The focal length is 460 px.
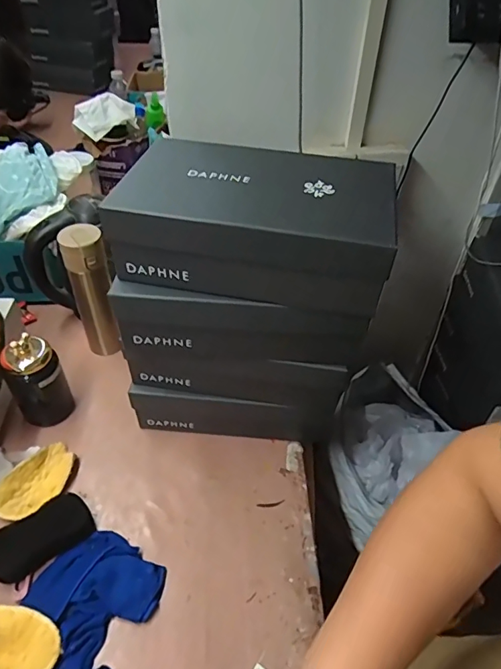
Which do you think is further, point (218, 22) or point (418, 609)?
point (218, 22)

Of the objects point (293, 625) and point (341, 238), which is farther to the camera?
point (293, 625)

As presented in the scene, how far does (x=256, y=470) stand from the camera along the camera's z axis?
68.9 centimetres

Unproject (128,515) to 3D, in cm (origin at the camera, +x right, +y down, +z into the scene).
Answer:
(-16.9, 25.0, 63.8)

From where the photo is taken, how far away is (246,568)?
1.953ft

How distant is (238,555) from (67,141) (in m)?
1.381

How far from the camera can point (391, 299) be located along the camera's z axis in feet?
3.613

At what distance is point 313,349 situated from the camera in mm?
561

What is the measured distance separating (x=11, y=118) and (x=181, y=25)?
1.161m

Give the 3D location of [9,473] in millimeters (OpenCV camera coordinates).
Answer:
(-332, 192, 637)

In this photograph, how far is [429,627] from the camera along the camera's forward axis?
0.920 feet

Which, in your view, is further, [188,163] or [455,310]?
[455,310]

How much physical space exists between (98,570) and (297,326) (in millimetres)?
380

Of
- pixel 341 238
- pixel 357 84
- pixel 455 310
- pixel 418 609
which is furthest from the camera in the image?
pixel 455 310

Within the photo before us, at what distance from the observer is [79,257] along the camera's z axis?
0.690m

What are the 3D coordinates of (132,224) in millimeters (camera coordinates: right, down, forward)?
(-121, -113, 473)

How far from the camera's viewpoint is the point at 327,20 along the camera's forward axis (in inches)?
23.88

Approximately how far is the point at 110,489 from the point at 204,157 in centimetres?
46.9

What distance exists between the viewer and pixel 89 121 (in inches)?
40.62

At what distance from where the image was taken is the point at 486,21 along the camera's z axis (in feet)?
1.832

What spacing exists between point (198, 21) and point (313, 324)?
417 mm

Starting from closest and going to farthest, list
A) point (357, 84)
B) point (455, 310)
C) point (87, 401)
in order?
point (357, 84)
point (87, 401)
point (455, 310)

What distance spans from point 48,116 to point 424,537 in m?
1.741
